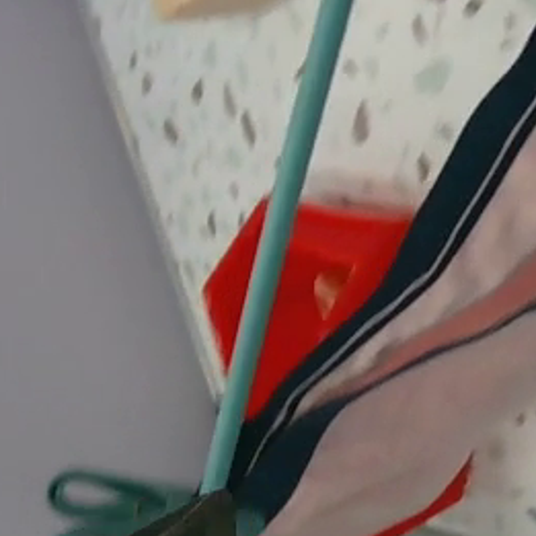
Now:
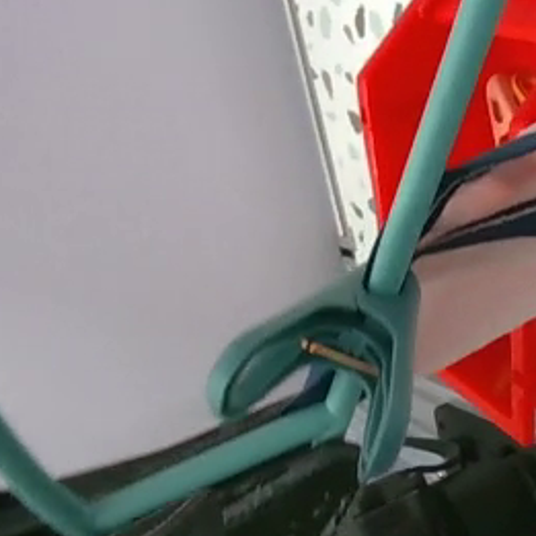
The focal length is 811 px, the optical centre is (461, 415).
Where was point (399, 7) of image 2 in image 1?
[241, 218]
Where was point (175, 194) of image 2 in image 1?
[55, 374]
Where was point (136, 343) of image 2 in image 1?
[23, 516]
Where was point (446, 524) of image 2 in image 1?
out of view
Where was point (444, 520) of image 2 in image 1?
out of view
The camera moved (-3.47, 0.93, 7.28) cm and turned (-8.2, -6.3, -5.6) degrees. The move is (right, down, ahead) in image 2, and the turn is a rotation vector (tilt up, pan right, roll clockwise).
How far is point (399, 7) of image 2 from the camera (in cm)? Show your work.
In image 1: (241, 218)
Lens distortion: small
Without the rotation = (241, 218) rotated by (8.2, 6.3, 5.6) degrees = (353, 79)
Shift in y = 79 - 7 = 72 px
Pixels from centre = 79 - 415 = -336 px
Depth = (focal length × move down - pixels from centre × move ahead) / shift = (811 × 0.93 - (-336) × 7.28) / 72 = (754.23 - (-2446.08)) / 72 = 3200.31 / 72 = 44.4 cm
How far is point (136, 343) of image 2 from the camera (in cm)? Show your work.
In image 1: (23, 516)
Lens distortion: too large to triangulate
Depth by eye ≈ 64.2 cm
